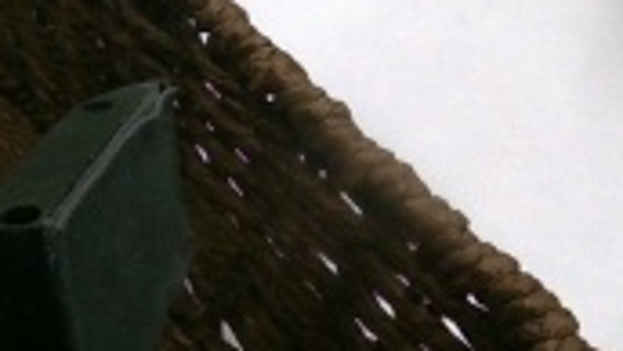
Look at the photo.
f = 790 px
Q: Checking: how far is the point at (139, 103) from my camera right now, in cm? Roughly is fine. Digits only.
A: 10
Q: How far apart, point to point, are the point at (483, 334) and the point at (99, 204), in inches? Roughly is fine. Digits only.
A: 3
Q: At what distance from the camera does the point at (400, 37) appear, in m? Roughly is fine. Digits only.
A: 0.32
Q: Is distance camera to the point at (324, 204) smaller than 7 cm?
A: Nope
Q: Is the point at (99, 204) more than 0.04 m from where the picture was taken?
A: Yep
